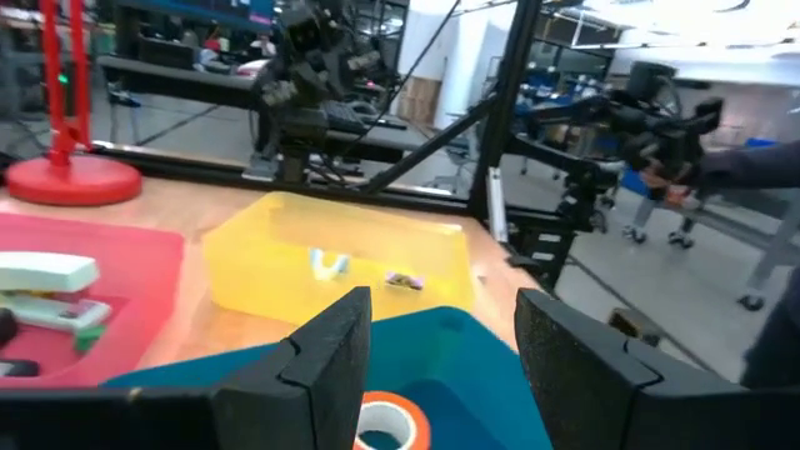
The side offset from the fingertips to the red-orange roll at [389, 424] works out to 2 centimeters to the left.
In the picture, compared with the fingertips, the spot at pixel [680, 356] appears lower.
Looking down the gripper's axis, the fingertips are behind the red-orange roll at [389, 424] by 12 centimeters.
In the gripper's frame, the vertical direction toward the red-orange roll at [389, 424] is down.
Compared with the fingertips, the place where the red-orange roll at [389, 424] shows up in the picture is lower.
